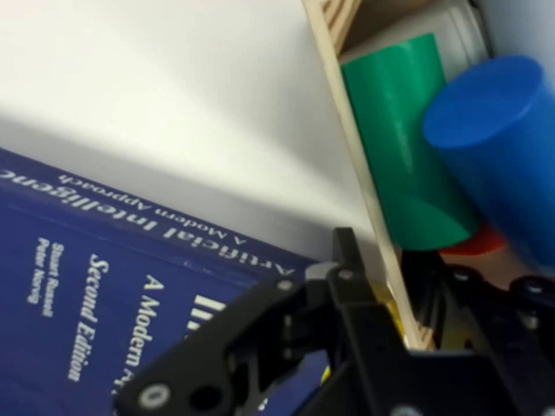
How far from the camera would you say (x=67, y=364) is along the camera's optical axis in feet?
0.61

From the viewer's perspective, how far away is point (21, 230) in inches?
6.66

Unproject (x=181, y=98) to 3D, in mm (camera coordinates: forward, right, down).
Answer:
(190, -42, -48)

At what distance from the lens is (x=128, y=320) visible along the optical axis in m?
0.18

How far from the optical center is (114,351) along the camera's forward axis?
0.18 metres

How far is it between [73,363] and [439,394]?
6.32 inches

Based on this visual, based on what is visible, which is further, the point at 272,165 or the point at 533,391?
the point at 272,165

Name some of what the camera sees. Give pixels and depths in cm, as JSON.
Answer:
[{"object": "green cylinder", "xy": [408, 153], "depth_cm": 12.1}, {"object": "blue cylinder", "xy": [526, 173], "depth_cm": 10.3}]

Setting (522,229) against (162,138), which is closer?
(522,229)

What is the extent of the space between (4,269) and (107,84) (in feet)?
0.29

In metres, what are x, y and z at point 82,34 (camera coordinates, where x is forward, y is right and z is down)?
(0.185, -0.082, -0.074)

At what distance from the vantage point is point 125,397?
3.22 inches

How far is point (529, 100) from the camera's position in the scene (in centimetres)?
9.8

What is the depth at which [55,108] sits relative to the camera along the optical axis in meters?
0.20

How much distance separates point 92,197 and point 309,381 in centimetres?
12.0

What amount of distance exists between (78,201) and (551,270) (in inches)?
6.78

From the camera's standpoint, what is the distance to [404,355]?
3.37 inches

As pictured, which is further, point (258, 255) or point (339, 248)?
point (258, 255)
